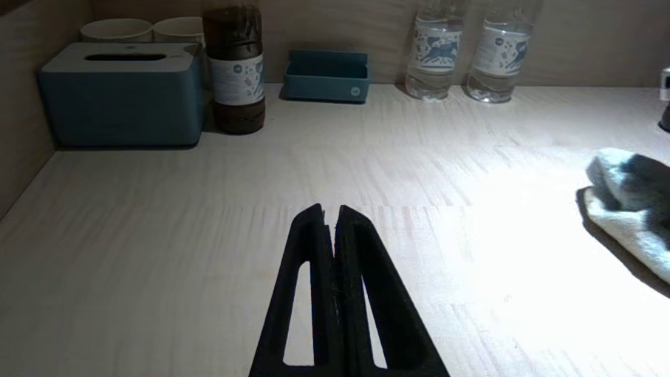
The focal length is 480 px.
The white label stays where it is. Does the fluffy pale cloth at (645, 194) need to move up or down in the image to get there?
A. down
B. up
B
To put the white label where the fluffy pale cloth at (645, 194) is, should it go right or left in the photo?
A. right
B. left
A
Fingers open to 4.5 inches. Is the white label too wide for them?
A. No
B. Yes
A
